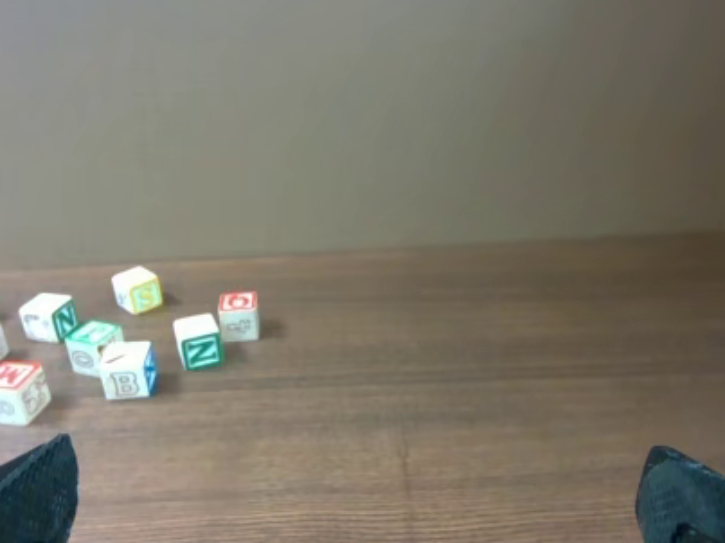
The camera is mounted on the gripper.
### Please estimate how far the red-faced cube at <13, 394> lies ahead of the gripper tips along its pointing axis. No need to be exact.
~0.24 m.

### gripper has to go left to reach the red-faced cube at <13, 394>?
Yep.

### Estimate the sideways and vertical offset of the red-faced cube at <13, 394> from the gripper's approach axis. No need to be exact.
Left 0.23 m, then down 0.17 m.

